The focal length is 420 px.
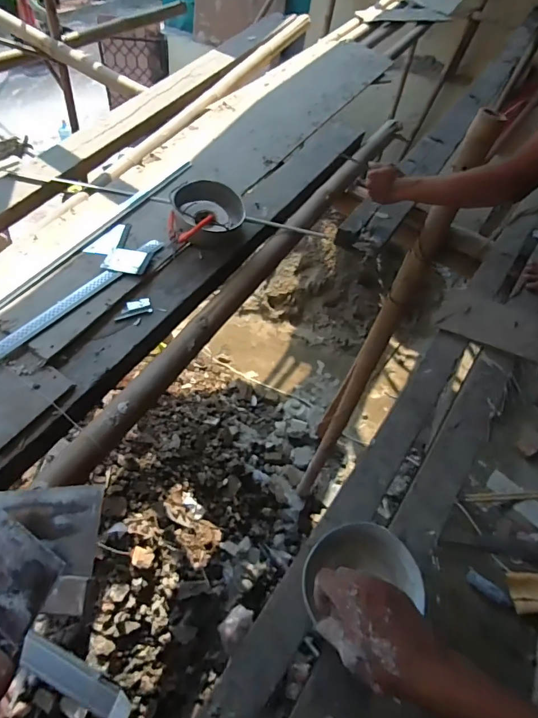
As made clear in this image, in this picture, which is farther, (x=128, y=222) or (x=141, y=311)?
(x=128, y=222)

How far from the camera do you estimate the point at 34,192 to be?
3.627ft

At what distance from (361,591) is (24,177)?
1.311 metres

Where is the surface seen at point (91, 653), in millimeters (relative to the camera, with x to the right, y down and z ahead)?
(-753, 1215, 1865)

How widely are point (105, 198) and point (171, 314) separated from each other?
0.448 m

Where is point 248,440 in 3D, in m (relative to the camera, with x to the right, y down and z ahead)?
(-0.149, 0.518, 2.869)

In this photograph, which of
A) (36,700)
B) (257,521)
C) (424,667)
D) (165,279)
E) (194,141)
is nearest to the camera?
(424,667)

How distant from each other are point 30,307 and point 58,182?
46.0cm

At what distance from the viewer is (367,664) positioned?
0.397m

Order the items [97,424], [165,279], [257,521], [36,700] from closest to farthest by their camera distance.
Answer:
[97,424] → [165,279] → [36,700] → [257,521]

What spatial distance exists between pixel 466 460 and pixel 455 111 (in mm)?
1762

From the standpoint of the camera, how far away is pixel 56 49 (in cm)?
164.8

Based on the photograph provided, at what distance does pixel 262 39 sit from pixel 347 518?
6.428ft

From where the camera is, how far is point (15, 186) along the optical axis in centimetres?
112.2

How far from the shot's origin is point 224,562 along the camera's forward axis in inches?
85.99

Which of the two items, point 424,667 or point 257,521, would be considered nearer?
point 424,667

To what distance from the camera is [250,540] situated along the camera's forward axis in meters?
2.350

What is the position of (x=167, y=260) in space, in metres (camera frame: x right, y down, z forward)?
(-0.256, -0.250, 1.024)

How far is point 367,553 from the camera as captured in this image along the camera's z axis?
692mm

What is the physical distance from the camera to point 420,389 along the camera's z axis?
0.901 metres

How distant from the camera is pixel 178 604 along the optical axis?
6.612ft

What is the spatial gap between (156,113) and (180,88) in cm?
16.4

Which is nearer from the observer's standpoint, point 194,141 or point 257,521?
point 194,141
